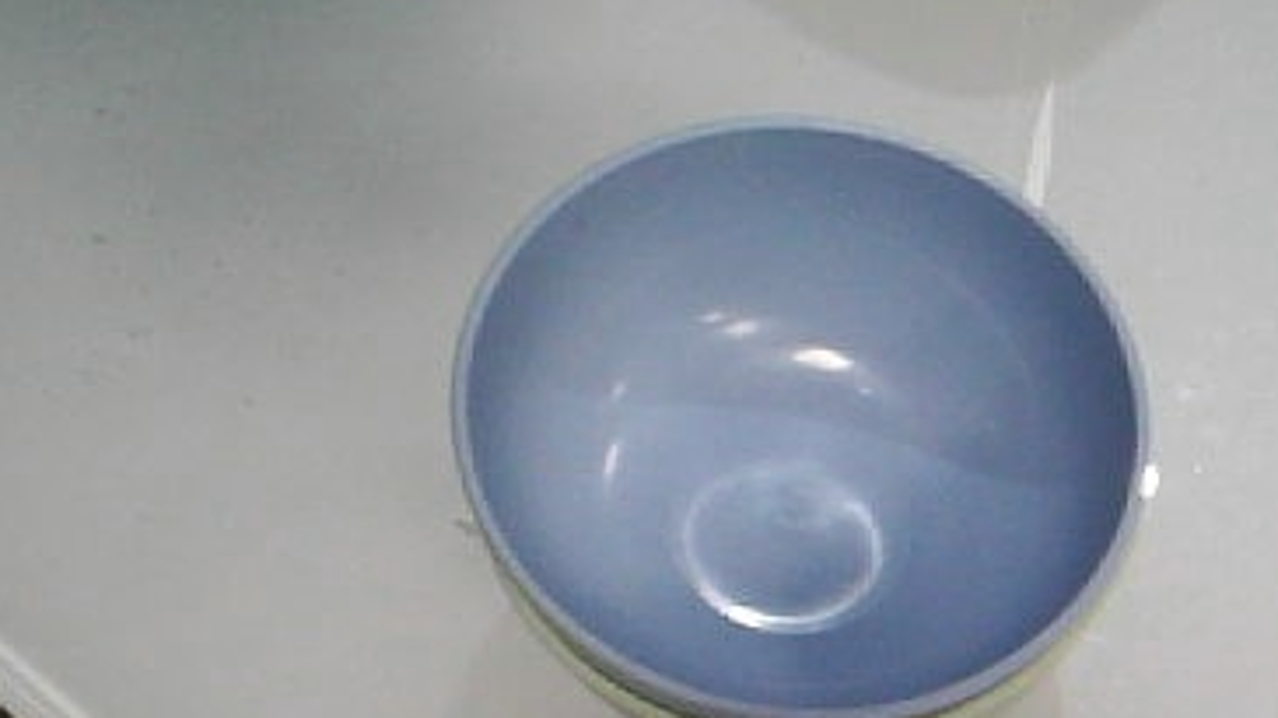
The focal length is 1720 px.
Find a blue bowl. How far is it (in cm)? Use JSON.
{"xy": [800, 415], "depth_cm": 39.1}
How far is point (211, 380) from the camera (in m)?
0.417
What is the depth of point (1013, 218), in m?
0.357
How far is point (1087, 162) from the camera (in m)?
0.457
